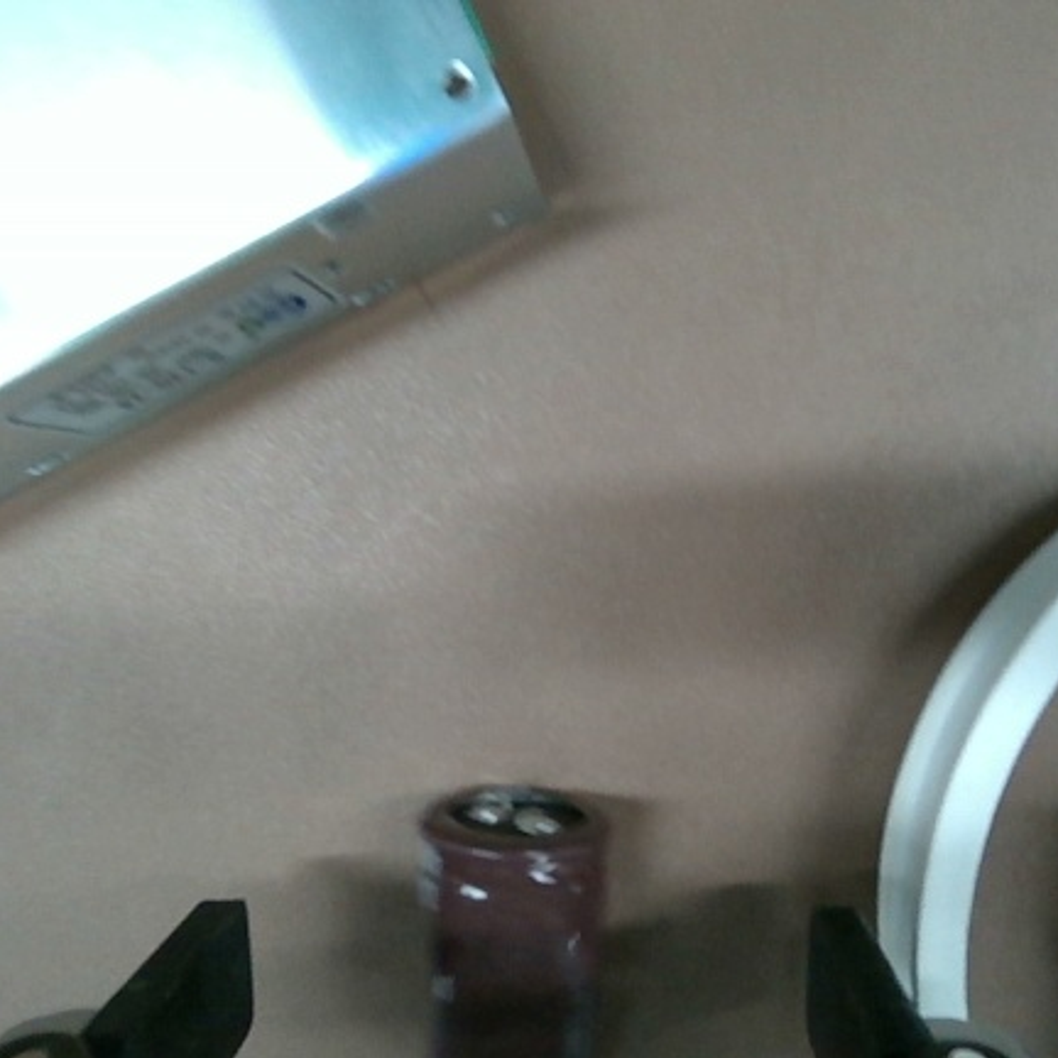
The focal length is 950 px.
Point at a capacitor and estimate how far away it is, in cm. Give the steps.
Pixel: (510, 968)
Edge pixels: (432, 979), (596, 979)
Size in pixels = 596 − 432 = 164 px
True size ≈ 2.5 cm
Distance from the camera = focal length × true size ÷ size in pixels = 950 × 2.5 ÷ 164 = 14.5 cm
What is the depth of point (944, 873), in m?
0.133
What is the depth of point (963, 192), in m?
0.149
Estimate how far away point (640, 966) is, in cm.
16.3
